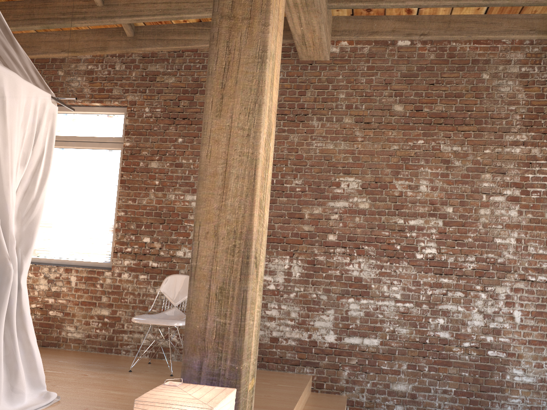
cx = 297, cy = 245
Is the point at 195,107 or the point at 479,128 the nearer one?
the point at 479,128

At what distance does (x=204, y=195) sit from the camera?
2.16m

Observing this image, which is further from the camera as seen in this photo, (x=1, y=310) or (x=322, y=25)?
(x=322, y=25)

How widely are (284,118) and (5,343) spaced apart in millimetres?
3179

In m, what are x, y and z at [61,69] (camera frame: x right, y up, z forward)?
(-2.63, 1.97, 5.25)

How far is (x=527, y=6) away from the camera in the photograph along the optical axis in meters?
4.00

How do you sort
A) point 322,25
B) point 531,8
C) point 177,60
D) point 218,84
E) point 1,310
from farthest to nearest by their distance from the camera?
1. point 177,60
2. point 531,8
3. point 322,25
4. point 1,310
5. point 218,84

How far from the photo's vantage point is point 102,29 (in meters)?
5.15

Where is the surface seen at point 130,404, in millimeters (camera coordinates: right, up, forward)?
(-1163, -1114, 3307)

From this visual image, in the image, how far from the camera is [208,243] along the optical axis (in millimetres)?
2140

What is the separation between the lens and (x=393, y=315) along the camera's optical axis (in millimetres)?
4559

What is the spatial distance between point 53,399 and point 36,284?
92.8 inches

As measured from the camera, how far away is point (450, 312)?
14.7ft

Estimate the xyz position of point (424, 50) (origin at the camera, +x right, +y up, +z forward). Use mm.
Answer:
(1261, 1938, 4674)

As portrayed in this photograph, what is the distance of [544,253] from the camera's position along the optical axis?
4398 mm

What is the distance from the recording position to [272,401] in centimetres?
364

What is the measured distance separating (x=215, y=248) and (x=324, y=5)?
284 centimetres

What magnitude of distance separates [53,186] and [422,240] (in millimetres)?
4068

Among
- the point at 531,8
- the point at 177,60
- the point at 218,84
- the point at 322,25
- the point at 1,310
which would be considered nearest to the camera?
the point at 218,84

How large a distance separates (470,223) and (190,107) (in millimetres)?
3107

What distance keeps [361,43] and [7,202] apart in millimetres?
3549

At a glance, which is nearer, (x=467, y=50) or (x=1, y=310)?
(x=1, y=310)

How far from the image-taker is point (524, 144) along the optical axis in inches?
176
